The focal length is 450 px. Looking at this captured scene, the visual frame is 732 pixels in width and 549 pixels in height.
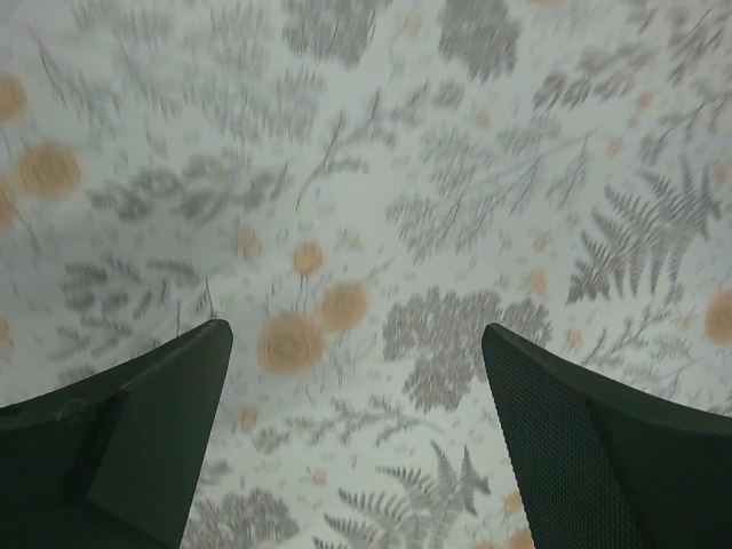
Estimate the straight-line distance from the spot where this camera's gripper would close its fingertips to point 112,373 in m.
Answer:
0.073

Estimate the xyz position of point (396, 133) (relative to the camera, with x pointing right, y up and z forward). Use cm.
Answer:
(2.4, 8.9, 27.6)

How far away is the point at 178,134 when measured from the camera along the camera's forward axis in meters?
0.243

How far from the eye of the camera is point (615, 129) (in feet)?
1.043

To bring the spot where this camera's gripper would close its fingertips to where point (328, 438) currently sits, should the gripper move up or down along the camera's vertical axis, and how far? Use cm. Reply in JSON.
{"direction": "down", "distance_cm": 8.8}

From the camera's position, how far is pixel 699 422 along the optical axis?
7.0cm

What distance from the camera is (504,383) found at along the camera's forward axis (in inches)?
5.08

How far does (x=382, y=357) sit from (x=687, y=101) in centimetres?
29.7

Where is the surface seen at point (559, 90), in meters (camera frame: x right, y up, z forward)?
(0.137, 0.127, 0.301)

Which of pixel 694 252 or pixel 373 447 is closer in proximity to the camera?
pixel 373 447

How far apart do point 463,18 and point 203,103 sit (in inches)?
6.58

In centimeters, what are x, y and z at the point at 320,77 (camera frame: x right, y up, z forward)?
(-2.1, 11.7, 25.9)

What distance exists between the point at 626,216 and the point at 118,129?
0.343 metres

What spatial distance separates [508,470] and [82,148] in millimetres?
353

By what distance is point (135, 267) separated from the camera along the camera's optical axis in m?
0.248

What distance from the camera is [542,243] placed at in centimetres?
31.6

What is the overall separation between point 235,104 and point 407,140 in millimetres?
104

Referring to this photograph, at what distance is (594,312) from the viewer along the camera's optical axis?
1.109ft

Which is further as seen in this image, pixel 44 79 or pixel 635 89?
pixel 635 89

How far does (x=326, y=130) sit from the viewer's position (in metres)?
0.264

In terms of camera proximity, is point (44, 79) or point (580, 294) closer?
point (44, 79)

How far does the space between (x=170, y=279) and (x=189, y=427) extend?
155 mm

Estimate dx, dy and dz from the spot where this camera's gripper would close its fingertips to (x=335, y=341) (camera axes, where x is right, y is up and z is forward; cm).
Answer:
(-1.2, -2.2, 13.7)

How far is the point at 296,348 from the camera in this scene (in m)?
0.280

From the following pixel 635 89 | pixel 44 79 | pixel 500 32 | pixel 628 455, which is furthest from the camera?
pixel 635 89

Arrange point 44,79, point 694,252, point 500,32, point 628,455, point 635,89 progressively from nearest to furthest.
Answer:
point 628,455 → point 44,79 → point 500,32 → point 635,89 → point 694,252

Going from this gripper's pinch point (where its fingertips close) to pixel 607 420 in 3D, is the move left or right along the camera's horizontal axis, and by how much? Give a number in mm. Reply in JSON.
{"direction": "right", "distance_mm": 44}
